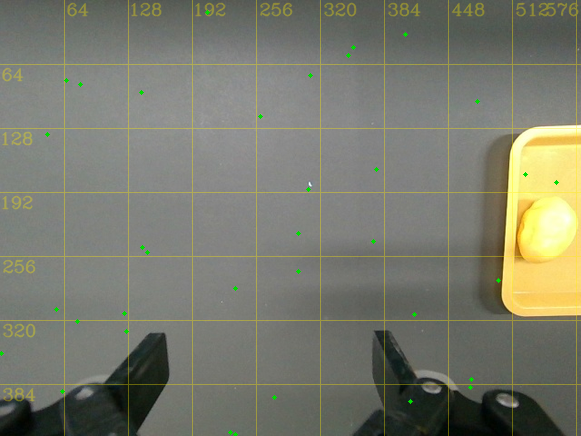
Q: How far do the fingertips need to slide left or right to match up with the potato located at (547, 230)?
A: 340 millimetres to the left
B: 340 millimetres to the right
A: B
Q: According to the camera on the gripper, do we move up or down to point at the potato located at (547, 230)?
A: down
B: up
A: B
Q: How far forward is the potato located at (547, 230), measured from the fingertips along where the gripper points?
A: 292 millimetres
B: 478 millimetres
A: A
